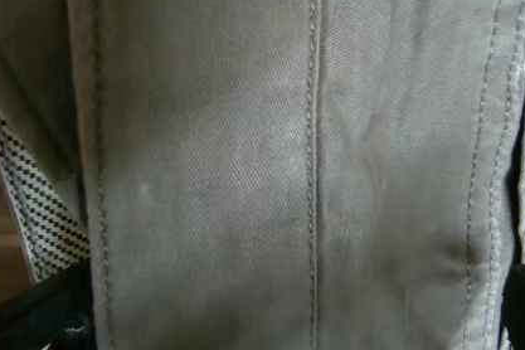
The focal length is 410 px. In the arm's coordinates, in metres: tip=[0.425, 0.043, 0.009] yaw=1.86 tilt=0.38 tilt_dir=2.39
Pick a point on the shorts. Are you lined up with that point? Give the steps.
Shorts: at (310, 95)
Spot straight below the gripper: (301, 269)
Error right in the image ≈ 0.003 m
Error up in the image ≈ 0.042 m
Image right, in the arm's axes = (cos(yaw), sin(yaw)) = (cos(1.86), sin(1.86)) = (-0.285, 0.958)
Image up, in the arm's axes = (-sin(yaw), cos(yaw)) = (-0.958, -0.285)
Move = error right · image right + error up · image up = 0.003 · (-0.285, 0.958) + 0.042 · (-0.958, -0.285) = (-0.041, -0.009) m
Target = tip + move = (0.425, 0.043) + (-0.041, -0.009) = (0.384, 0.034) m
Distance to move = √((-0.041)² + (-0.009)²) = 0.042 m
Lined up (within 0.02 m)? 0.042 ≥ 0.02, so no
